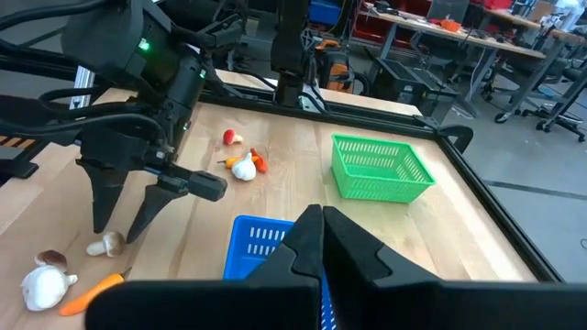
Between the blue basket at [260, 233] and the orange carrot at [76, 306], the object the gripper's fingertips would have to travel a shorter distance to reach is the blue basket.
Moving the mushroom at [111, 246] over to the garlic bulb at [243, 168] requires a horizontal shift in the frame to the right.
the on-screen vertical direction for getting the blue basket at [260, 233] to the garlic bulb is up
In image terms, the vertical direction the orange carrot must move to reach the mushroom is up.
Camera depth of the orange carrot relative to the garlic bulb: closer.
